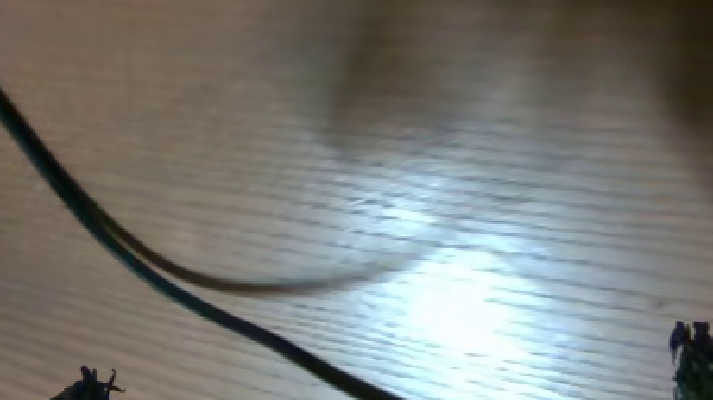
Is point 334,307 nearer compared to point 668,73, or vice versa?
point 668,73

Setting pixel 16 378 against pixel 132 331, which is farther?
pixel 16 378

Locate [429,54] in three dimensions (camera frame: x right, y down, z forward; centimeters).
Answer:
(1.7, -3.5, 13.3)

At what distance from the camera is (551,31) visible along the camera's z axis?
12.3 cm

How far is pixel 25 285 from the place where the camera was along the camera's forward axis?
20.5cm

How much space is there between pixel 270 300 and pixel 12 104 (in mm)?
101

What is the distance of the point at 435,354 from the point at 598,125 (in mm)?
78

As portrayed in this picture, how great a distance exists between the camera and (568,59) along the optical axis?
124 mm

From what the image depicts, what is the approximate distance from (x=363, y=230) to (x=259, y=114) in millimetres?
42

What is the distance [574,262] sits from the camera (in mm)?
140

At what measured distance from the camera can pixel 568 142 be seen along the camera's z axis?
0.427ft

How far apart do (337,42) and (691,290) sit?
106mm

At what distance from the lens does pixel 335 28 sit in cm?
13.8

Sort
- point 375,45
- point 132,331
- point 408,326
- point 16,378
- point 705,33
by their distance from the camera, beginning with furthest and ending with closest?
point 16,378 > point 132,331 > point 408,326 > point 375,45 > point 705,33

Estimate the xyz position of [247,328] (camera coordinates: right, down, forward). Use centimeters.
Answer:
(-3.5, 4.1, 18.0)

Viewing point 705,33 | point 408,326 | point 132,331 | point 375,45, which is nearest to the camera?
point 705,33

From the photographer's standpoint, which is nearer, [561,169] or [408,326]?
[561,169]

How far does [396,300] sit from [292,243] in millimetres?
34

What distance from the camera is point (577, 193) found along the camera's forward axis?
0.134m

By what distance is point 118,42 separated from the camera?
0.519 feet

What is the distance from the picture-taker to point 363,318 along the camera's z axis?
165 millimetres

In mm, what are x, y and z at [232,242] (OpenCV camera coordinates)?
(-37, 13, 170)

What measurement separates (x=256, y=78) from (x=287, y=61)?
10 mm
